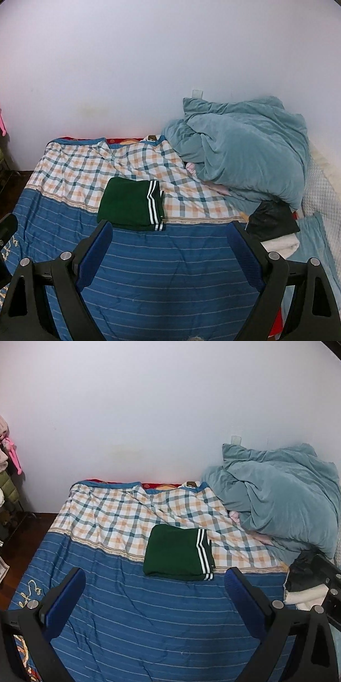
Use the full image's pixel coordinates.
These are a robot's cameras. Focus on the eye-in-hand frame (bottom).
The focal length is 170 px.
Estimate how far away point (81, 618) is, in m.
0.552
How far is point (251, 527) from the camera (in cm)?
76.8
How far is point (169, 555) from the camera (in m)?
0.733
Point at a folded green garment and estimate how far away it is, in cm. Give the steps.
Position in the image: (177, 556)
Edge pixels: (145, 549), (212, 557)
Span in pixels = sqrt((212 - 145)^2 + (557 - 549)^2) = 67 px
True span: about 30.3 cm
Depth = focal length * true span / span in pixels = 170 * 30.3 / 67 = 76.9 cm
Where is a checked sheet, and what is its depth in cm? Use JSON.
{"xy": [122, 518], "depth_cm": 97.8}
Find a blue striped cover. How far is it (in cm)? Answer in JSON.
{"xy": [152, 619], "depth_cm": 57.0}
